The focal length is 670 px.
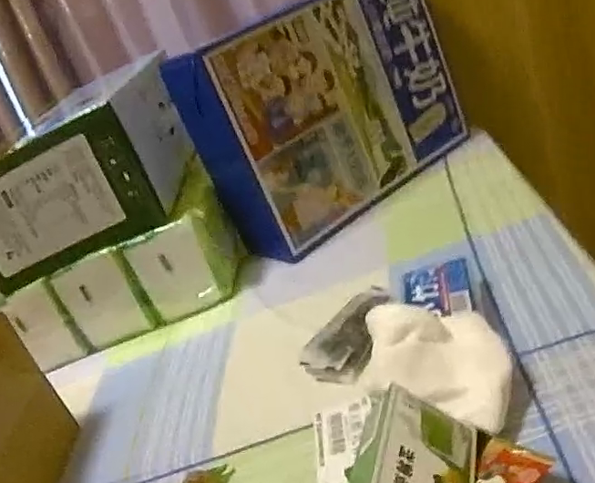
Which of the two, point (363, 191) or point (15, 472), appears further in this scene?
point (363, 191)

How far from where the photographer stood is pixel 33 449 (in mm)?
494

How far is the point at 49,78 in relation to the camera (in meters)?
1.57

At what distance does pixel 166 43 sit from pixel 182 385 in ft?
3.84

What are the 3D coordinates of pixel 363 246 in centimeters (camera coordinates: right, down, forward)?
(6.2, 0.5, 65.2)

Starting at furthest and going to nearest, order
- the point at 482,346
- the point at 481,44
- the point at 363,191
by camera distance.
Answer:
the point at 481,44
the point at 363,191
the point at 482,346

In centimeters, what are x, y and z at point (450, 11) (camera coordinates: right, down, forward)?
(17.2, -28.2, 77.3)

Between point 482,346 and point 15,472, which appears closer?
point 482,346

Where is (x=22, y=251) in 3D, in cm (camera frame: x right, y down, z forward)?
(-27.4, -0.1, 64.2)

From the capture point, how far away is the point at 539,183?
33.91 inches

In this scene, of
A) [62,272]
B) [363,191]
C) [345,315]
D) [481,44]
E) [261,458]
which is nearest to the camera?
[261,458]

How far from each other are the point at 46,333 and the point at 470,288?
44.0cm

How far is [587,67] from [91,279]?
0.64 meters

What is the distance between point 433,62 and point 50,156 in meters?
0.41

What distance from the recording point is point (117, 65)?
1.60 meters

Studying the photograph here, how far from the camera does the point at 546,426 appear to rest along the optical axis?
36.5 cm

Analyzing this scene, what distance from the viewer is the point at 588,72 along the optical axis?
804 mm

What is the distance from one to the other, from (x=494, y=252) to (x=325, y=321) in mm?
151

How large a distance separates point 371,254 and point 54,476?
342 mm

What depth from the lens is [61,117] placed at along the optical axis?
2.093 feet

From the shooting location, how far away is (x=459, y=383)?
383mm

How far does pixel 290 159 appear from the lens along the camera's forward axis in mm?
654

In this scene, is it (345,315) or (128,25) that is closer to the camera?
(345,315)
